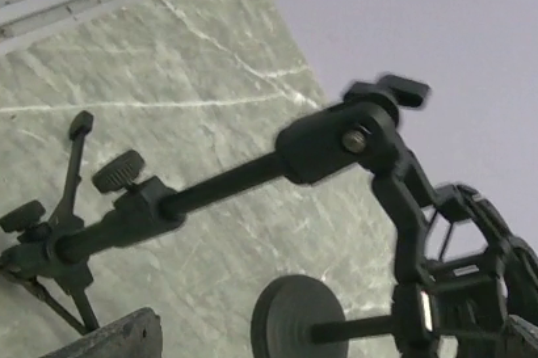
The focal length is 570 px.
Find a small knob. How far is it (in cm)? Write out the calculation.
Position in the image: (118, 173)
Opposite edges: (98, 189), (141, 157)
Apparent size = sqrt((141 - 98)^2 + (189 - 157)^2) = 54 px
Real size ≈ 2.2 cm
Distance = focal length * real size / apparent size = 570 * 2.2 / 54 = 23.2 cm
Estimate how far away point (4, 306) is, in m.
0.321
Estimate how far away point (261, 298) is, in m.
0.474
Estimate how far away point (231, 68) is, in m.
0.498
